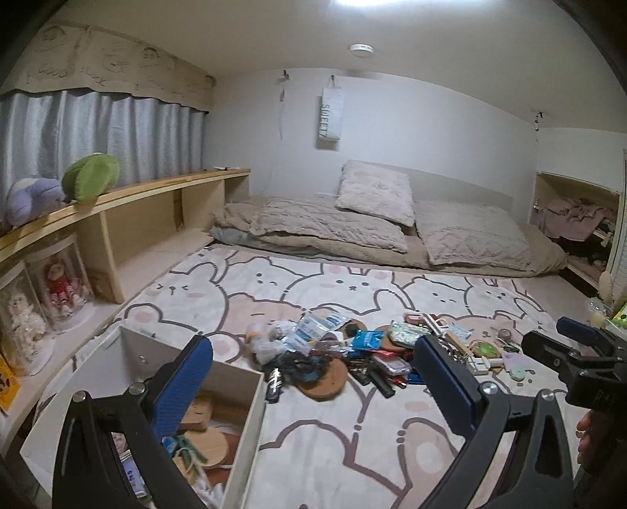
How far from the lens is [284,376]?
1.370 ft

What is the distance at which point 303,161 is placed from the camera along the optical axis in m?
1.271

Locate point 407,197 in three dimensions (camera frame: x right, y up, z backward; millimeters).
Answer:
(470, 347, -1078)

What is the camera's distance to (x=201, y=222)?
3.586 ft

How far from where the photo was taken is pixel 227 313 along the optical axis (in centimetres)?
59.1

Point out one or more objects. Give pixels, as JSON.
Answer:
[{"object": "box", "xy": [251, 396]}]

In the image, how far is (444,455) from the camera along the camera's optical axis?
0.839ft

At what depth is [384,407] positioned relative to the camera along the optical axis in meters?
0.370

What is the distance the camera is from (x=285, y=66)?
999 millimetres

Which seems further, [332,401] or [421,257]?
[421,257]

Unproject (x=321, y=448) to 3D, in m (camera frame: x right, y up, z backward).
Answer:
(0.016, -0.272, -0.290)

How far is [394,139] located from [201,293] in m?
1.220

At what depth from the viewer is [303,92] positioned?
42.77 inches

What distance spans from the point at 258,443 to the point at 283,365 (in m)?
0.162

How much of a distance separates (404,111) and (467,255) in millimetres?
852

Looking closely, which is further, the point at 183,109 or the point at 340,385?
the point at 183,109

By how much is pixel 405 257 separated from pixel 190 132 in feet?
4.263

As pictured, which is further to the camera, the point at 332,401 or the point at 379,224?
the point at 379,224
